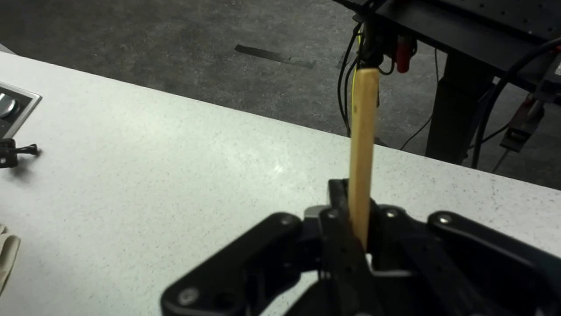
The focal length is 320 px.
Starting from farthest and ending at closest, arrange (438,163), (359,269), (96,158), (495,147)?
(495,147) > (96,158) > (438,163) > (359,269)

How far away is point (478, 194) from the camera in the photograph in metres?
0.28

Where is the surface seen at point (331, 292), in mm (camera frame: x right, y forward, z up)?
(12, 80, -33)

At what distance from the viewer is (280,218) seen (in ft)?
0.40

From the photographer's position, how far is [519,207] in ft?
0.88

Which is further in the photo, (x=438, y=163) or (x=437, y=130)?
(x=437, y=130)

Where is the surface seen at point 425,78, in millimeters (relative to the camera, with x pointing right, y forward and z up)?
(578, 1290, 321)

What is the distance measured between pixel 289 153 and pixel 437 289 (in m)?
0.28

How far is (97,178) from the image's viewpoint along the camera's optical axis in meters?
0.43

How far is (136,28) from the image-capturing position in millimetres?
1998

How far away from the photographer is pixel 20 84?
58.3cm

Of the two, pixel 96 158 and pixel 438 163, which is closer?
pixel 438 163

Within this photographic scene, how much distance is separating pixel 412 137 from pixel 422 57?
0.38 meters

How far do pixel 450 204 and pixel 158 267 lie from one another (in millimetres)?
302

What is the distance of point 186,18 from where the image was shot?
6.206 feet

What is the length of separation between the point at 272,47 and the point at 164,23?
0.79m

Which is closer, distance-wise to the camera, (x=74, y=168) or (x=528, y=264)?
(x=528, y=264)

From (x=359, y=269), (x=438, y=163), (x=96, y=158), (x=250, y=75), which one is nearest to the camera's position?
(x=359, y=269)

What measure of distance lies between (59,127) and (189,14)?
1627 mm

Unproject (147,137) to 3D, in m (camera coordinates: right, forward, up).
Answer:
(-0.180, 0.433, 0.028)

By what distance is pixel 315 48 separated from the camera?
150.8cm

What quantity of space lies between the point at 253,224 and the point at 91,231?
21.6 cm

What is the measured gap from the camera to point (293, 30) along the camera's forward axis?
1596mm
